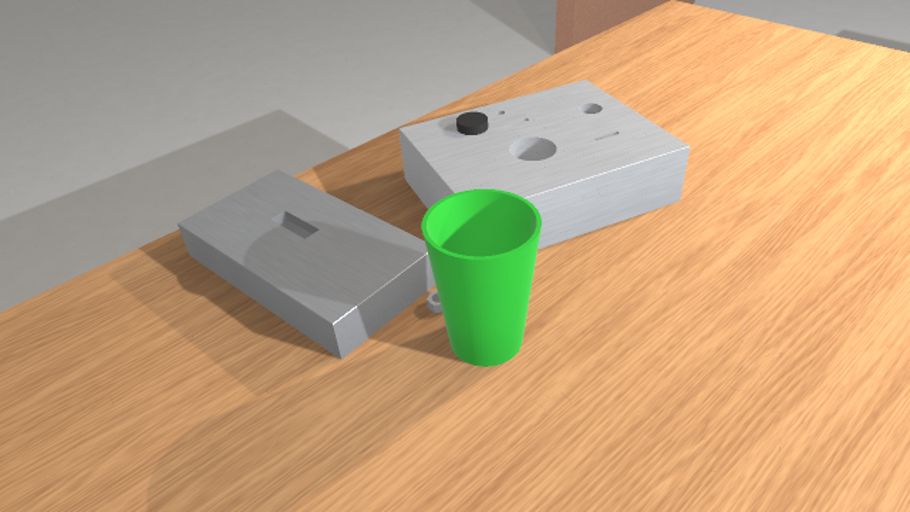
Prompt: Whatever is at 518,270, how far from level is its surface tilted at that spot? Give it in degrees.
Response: Around 84°.

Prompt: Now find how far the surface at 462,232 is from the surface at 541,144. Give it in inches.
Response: Around 7.1 inches.

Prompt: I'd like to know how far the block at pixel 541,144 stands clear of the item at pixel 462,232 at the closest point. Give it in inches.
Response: Around 1.8 inches.

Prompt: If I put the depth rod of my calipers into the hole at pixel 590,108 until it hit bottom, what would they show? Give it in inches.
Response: Around 0.3 inches.

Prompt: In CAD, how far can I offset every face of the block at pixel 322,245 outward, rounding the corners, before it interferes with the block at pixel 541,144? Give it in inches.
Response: Around 1.2 inches.

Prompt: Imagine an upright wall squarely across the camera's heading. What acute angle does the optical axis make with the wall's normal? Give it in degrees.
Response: Around 39°.

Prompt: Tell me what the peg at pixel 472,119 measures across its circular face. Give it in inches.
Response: Around 1.2 inches.

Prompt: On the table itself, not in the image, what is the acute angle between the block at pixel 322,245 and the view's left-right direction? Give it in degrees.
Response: Around 40°.

